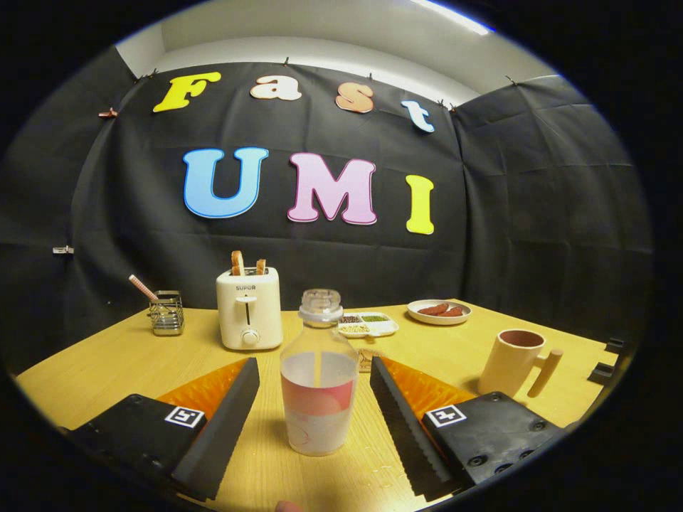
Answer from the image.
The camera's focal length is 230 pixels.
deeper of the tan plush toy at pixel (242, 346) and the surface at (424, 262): not in frame
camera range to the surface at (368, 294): 90.3 centimeters
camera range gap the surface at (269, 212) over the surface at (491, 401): 69.1 centimeters
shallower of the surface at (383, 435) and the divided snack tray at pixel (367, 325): the surface at (383, 435)
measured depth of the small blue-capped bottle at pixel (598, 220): not found
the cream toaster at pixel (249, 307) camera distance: 38.1 centimeters
